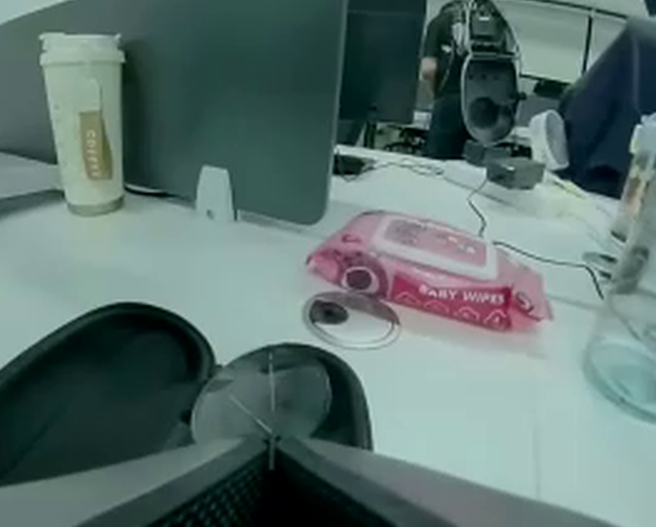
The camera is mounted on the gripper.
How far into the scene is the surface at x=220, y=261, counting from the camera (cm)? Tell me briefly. The surface at x=220, y=261 sits 30.9 cm from the camera.
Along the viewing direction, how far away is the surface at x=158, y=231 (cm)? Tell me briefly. The estimated depth of the surface at x=158, y=231 from the camera is 34.8 cm.
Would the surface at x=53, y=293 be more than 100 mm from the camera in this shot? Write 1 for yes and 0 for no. 1
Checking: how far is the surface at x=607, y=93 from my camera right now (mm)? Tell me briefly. The surface at x=607, y=93 has a depth from the camera of 718 mm.
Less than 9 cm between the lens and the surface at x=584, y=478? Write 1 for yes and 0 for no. 0
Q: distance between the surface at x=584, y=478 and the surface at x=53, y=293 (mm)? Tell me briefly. Straight-line distance, the surface at x=584, y=478 to the surface at x=53, y=293: 346 mm.
